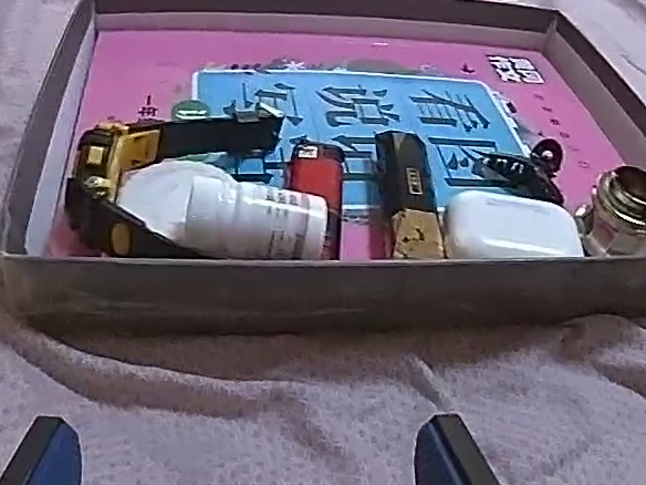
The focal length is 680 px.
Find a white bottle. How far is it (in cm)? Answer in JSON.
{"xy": [233, 212], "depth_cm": 22.8}
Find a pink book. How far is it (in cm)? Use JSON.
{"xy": [150, 76], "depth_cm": 35.2}
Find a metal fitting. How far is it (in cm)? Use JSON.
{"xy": [626, 209], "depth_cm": 25.4}
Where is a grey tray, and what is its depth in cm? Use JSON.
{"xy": [350, 303], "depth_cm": 23.6}
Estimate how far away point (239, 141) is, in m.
0.30
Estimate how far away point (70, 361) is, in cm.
22.1
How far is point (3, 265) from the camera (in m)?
0.21
